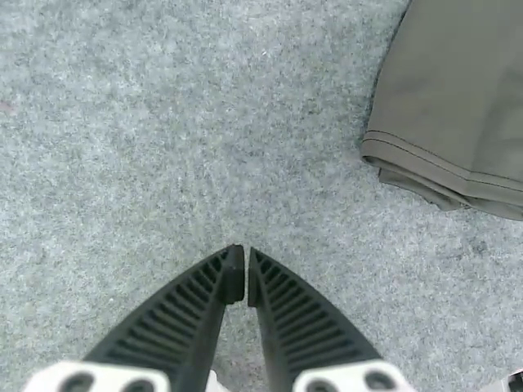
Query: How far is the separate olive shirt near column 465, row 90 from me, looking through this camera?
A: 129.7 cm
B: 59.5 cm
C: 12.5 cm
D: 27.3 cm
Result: D: 27.3 cm
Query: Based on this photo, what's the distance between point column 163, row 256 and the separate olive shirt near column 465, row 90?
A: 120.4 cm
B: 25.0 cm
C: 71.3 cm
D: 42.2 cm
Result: B: 25.0 cm
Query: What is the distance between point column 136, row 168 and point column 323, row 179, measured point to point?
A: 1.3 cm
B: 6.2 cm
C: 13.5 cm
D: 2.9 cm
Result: C: 13.5 cm
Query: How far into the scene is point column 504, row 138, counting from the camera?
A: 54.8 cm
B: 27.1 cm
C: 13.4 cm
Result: B: 27.1 cm
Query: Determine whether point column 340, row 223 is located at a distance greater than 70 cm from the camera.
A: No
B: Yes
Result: A: No
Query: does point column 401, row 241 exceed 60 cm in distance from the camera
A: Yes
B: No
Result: B: No
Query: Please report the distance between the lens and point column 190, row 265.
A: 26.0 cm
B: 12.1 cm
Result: A: 26.0 cm
